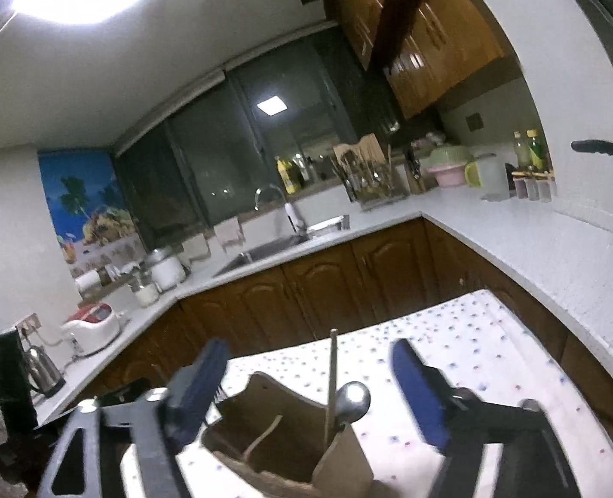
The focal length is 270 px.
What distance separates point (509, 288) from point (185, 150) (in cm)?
223.1

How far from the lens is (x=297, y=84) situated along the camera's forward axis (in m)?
1.672

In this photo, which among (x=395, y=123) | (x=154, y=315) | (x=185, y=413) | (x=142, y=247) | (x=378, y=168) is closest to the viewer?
(x=185, y=413)

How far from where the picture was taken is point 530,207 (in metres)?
0.604

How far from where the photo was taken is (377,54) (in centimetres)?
118.3

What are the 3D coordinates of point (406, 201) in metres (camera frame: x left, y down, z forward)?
(-0.552, -0.268, 1.386)

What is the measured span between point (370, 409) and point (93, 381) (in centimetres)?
108.8

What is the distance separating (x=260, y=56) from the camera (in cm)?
163.0

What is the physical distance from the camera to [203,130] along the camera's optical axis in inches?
72.85

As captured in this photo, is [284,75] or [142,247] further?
[142,247]

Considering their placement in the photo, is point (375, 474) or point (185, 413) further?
point (375, 474)

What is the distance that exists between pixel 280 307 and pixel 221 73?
5.828 feet

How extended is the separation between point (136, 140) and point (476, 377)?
265.2cm

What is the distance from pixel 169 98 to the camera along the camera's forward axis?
173.1cm

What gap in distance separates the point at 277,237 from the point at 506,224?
4.677 ft

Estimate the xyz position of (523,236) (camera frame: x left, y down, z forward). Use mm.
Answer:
(-518, -43, 478)

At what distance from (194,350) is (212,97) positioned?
1.850m

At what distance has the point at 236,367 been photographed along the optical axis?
22.03 inches

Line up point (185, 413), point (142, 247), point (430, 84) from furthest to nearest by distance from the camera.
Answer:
1. point (142, 247)
2. point (430, 84)
3. point (185, 413)

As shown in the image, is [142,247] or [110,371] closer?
[110,371]

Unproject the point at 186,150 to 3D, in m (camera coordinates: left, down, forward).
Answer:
(0.971, -0.819, 1.910)

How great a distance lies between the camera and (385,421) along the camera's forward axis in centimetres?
28.8

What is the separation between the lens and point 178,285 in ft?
5.552
